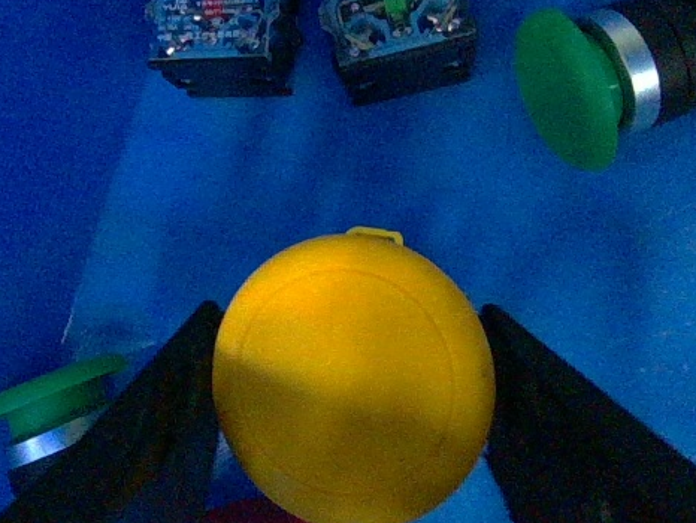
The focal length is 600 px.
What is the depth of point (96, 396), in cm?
14.6
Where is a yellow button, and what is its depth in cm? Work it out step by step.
Location: (353, 375)
Edge pixels: (249, 277), (457, 486)
Size in pixels = √((457 − 249)² + (486 − 277)²) = 295 px
Physical size ≈ 3.8 cm
Distance from the camera = focal length × physical size / size in pixels = 600 × 3.8 / 295 = 7.7 cm
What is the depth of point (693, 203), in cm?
14.0
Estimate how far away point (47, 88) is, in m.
0.15
